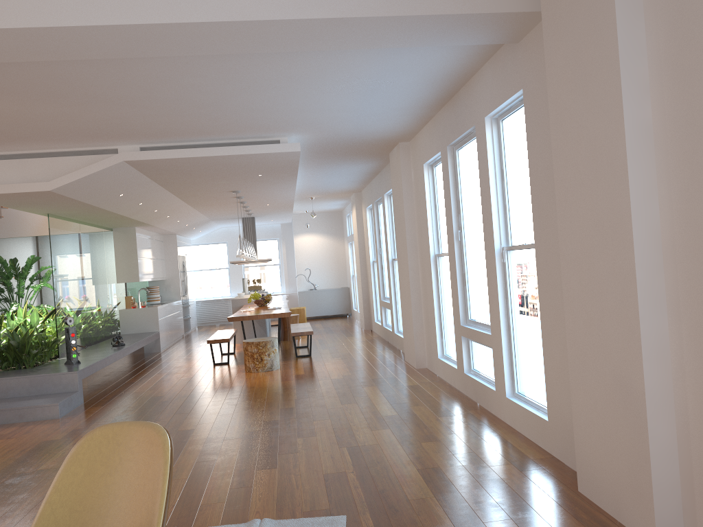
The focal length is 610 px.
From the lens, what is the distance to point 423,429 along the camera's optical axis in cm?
465

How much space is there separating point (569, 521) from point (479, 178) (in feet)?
8.92

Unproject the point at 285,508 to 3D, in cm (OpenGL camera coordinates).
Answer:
(-36, -133, -331)

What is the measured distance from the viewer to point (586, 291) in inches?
118

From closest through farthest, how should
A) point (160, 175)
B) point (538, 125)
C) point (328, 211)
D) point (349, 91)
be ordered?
point (538, 125) → point (349, 91) → point (160, 175) → point (328, 211)

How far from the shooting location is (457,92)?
5237 mm

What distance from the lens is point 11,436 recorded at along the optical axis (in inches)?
214

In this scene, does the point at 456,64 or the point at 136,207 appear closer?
the point at 456,64

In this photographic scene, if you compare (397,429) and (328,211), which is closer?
(397,429)

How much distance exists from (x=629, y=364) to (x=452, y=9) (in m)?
2.07

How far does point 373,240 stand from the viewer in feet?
37.2

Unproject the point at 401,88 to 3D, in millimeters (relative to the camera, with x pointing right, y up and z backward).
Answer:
(407, 1435, -4980)

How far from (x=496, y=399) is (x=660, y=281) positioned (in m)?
2.50

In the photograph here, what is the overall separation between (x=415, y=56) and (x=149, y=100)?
212 cm

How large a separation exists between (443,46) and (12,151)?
4597mm

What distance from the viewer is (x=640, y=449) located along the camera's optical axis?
2.63m

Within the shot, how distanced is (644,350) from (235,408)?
4173 mm

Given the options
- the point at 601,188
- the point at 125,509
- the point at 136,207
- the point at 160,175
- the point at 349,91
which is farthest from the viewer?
the point at 136,207

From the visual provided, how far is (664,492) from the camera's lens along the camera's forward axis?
101 inches

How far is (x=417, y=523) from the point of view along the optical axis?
9.81 feet

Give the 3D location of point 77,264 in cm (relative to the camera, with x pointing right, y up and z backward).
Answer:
(-400, -2, -888)

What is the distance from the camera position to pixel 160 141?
6224mm
